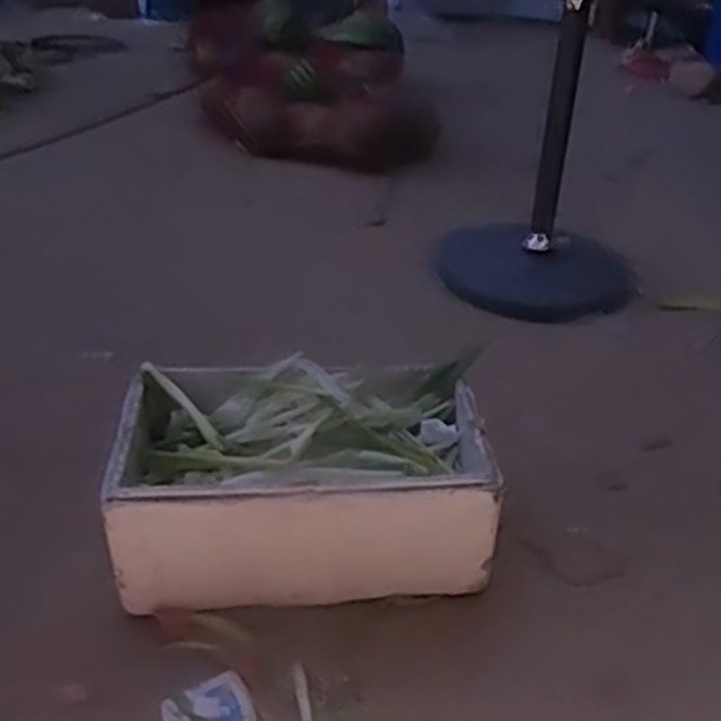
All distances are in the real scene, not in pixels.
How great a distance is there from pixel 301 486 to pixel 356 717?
0.886 feet

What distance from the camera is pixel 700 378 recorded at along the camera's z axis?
1.677 meters

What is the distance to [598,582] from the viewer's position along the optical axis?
110.7 centimetres

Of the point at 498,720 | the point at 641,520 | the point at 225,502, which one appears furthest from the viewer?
the point at 641,520

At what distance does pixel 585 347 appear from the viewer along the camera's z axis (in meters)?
1.707

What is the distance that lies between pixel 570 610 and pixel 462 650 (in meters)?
0.171

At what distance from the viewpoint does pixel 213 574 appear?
1.032m

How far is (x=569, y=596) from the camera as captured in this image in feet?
3.521

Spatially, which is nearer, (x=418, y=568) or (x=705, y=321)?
(x=418, y=568)

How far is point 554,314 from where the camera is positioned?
2.022 m

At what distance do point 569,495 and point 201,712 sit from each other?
614 mm

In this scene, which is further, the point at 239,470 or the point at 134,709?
the point at 239,470

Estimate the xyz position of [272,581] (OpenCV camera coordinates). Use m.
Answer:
(-0.107, 0.276, 1.049)

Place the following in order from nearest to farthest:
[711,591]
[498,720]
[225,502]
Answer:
[498,720] → [225,502] → [711,591]

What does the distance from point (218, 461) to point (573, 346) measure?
86.5cm

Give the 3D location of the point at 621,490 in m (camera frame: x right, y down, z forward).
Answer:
(0.414, 0.206, 1.289)

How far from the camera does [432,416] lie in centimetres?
121.3

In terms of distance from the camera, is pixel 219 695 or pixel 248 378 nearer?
pixel 219 695

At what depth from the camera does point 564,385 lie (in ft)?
4.951

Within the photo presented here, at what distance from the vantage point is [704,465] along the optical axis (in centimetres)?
141.4

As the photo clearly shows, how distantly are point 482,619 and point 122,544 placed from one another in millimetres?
441

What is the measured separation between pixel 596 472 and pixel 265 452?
550mm

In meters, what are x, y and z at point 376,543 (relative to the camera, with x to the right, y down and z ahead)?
(0.021, 0.227, 1.034)
